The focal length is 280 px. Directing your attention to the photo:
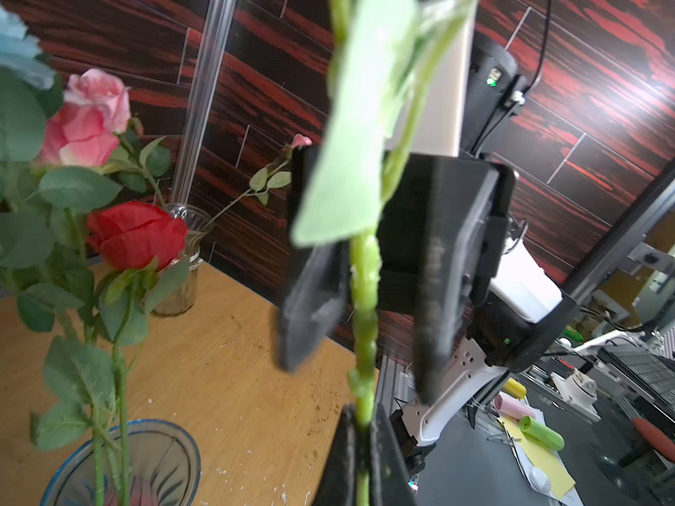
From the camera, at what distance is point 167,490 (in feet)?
0.889

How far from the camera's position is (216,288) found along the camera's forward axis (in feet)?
2.518

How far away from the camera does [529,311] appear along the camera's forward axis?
1.128 feet

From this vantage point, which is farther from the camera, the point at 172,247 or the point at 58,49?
the point at 58,49

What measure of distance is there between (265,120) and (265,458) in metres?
0.680

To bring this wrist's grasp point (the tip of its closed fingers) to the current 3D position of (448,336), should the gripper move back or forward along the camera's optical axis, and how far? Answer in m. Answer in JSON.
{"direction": "back", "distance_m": 0.036}

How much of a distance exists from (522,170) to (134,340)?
0.718 metres

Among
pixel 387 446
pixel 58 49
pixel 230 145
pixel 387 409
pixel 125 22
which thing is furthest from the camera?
pixel 230 145

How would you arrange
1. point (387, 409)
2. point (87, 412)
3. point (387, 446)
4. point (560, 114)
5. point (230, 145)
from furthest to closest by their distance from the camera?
point (230, 145) → point (387, 409) → point (560, 114) → point (87, 412) → point (387, 446)

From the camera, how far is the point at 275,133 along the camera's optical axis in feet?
2.371

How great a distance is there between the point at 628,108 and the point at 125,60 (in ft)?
3.127

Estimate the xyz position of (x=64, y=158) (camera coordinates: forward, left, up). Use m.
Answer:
(0.218, 0.194, 0.063)

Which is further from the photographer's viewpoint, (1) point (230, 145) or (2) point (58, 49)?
(1) point (230, 145)

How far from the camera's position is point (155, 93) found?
24.82 inches

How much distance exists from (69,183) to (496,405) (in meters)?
1.084

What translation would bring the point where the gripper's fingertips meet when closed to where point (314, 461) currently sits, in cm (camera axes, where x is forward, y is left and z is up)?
(42.7, 4.7, -30.8)

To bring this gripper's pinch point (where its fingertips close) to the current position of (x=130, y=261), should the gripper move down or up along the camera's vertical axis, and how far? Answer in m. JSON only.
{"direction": "up", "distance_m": 0.045}

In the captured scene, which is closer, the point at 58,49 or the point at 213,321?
the point at 58,49

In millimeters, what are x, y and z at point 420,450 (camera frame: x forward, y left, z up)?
(478, -145, -320)

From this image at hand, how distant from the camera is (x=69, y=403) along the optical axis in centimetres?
22.9

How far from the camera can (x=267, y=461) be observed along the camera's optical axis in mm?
491

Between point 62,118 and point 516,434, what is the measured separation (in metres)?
1.122

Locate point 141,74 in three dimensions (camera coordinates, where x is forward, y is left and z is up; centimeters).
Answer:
(58.0, 37.5, 32.3)

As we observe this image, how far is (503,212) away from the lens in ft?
0.381

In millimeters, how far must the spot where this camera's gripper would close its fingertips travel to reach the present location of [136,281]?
240

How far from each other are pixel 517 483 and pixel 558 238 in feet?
1.907

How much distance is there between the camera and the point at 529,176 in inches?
23.52
